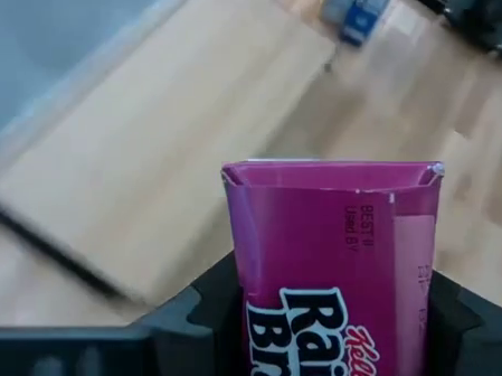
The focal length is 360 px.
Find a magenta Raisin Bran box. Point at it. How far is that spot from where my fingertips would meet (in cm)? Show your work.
Where the fingertips would meet: pixel (319, 258), depth ~ 11.0 cm
Magenta Raisin Bran box: pixel (334, 270), depth ~ 6.2 cm
Ahead = object depth - fingertip depth = 6.2 - 11.0 = -4.8 cm
Right of the fingertips ~ -0.2 cm
Down from the fingertips ~ -0.6 cm
Distance = sqrt(ahead**2 + right**2 + down**2) = sqrt((-4.8)**2 + (-0.2)**2 + (-0.6)**2) = 4.8 cm
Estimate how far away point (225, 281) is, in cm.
7.6
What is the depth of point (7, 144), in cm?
37.7
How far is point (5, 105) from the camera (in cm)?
42.2
